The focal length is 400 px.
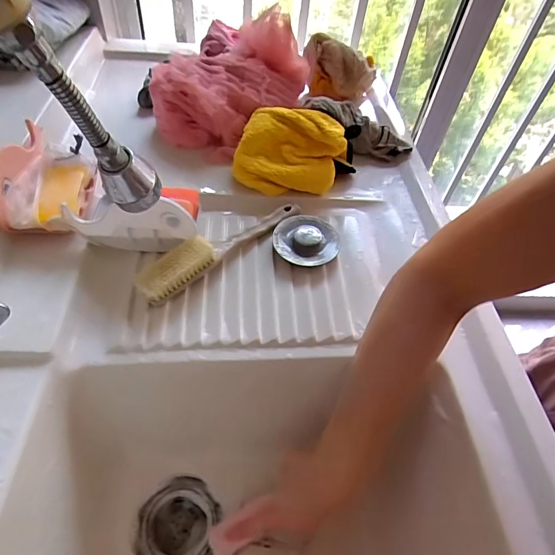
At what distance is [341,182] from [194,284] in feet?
0.88

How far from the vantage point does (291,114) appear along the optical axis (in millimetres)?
532

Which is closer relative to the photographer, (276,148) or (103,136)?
(103,136)

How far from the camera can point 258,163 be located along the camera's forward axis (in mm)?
533

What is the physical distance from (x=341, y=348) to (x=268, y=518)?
220mm

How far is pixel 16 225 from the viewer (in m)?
0.44

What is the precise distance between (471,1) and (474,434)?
867mm

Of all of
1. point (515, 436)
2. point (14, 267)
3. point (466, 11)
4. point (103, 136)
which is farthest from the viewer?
point (466, 11)

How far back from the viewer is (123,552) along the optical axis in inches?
18.01

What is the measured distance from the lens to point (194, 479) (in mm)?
519

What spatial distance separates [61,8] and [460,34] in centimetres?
79.7

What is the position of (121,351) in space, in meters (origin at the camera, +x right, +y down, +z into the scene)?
(-0.163, 0.078, 0.417)

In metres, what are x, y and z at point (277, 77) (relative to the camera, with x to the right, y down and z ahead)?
(0.000, -0.307, 0.609)

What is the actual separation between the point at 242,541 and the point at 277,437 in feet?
0.40

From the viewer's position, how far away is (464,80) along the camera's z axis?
101.4cm

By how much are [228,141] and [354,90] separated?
26.6 centimetres

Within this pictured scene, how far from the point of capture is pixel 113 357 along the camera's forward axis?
0.41 m

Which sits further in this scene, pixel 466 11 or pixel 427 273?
pixel 466 11

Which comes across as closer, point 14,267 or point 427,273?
point 427,273

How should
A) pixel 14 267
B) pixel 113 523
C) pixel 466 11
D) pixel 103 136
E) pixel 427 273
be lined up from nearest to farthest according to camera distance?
pixel 103 136
pixel 427 273
pixel 14 267
pixel 113 523
pixel 466 11

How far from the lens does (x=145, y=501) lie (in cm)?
48.9

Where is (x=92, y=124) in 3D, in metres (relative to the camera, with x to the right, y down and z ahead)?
(-0.117, -0.097, 0.252)

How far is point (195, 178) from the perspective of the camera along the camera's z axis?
2.103ft
